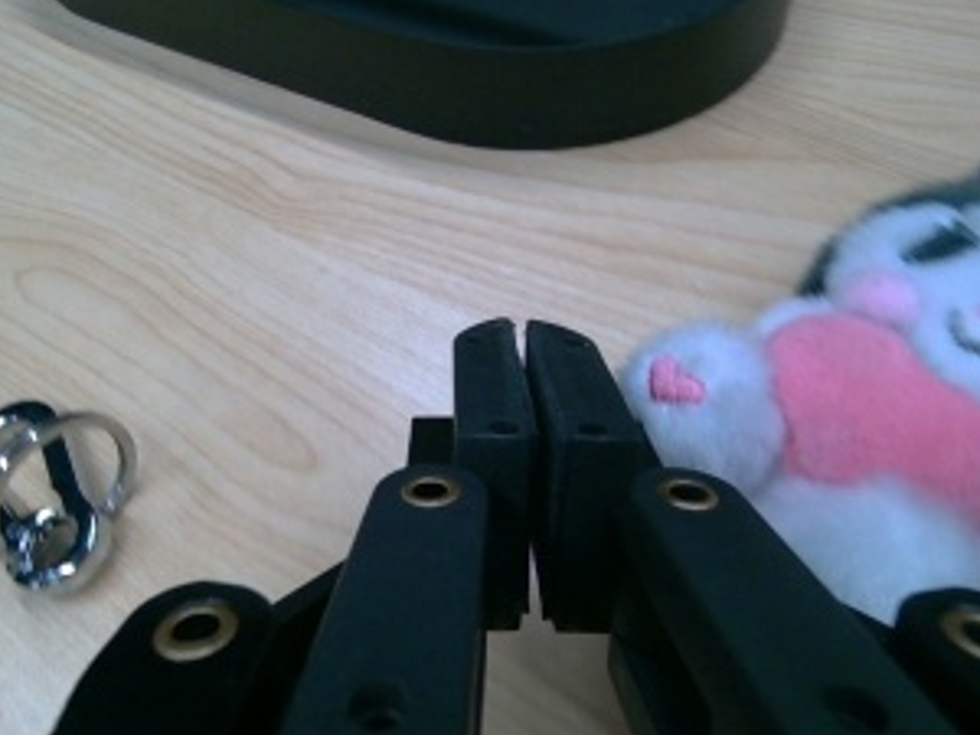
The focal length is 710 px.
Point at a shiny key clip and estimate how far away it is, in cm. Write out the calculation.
Position in the image: (50, 543)
Edge pixels: (21, 583), (55, 413)
Span in pixels = sqrt((55 - 21)^2 + (583 - 413)^2) = 173 px
Actual span ≈ 3.3 cm
Distance = focal length * actual span / span in pixels = 710 * 3.3 / 173 = 13.5 cm
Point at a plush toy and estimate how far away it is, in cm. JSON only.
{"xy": [919, 413], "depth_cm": 9.2}
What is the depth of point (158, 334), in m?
0.167
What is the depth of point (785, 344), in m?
0.101
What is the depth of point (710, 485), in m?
0.073
